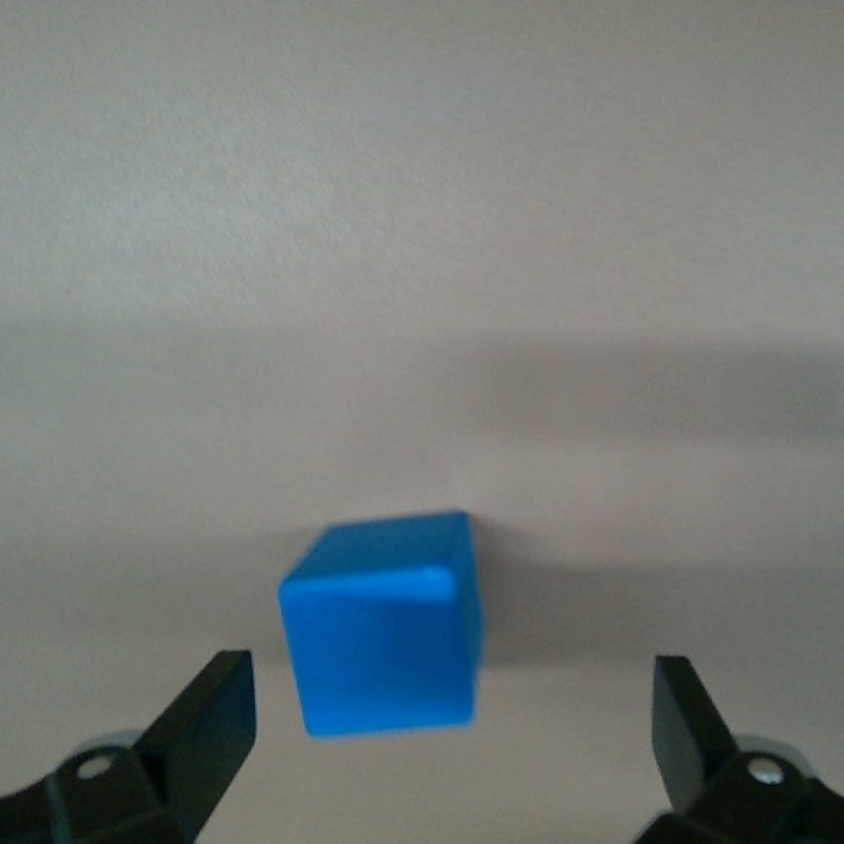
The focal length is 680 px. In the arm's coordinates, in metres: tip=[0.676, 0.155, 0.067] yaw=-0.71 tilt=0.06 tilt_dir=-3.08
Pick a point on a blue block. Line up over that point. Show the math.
Blue block: pixel (382, 611)
Where the gripper would land: (469, 626)
Gap right in the picture ≈ -0.023 m
Gap up in the picture ≈ 0.007 m
Picture right, in the arm's axes = (cos(yaw), sin(yaw)) = (cos(-0.71), sin(-0.71)) = (0.758, -0.652)
Picture up, in the arm's axes = (-sin(yaw), cos(yaw)) = (0.652, 0.758)
Move = gap right × picture right + gap up × picture up = -0.023 × (0.758, -0.652) + 0.007 × (0.652, 0.758) = (-0.013, 0.020) m
Goal = tip + move = (0.676, 0.155) + (-0.013, 0.020) = (0.663, 0.175) m
Distance to move = √((-0.013)² + 0.020²) = 0.024 m
Lined up to begin with (within 0.02 m)? 0.024 ≥ 0.02, so no
